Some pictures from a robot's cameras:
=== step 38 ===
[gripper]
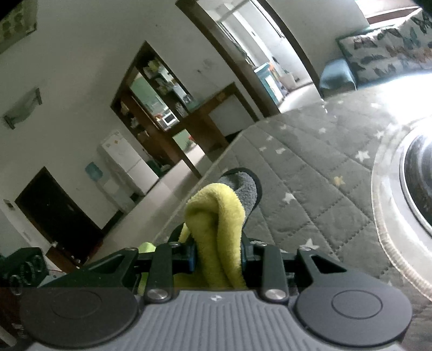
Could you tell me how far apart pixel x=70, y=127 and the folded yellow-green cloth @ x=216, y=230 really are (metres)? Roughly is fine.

About 4.4 m

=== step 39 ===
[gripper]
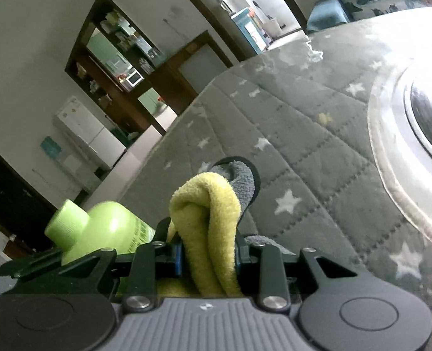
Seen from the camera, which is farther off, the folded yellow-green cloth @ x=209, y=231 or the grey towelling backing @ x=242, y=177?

The grey towelling backing

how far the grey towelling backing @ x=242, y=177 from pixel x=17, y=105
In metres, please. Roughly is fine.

About 4.4 m

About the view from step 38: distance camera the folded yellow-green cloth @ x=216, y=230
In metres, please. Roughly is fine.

About 0.1 m

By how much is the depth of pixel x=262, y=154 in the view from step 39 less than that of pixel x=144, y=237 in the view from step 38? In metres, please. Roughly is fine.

2.1 m

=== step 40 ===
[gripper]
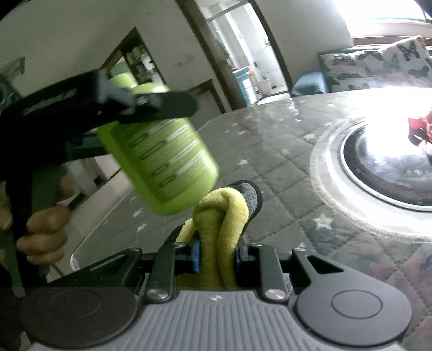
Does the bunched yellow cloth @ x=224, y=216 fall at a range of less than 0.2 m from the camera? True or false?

True

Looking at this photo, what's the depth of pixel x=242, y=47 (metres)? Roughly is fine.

About 3.3 m

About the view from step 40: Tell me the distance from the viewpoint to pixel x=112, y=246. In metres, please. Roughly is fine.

About 0.3 m

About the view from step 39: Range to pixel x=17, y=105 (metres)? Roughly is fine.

About 2.7 m

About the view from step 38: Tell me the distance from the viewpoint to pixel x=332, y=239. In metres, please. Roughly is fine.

About 0.2 m

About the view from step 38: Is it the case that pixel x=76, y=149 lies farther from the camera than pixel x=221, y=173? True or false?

True

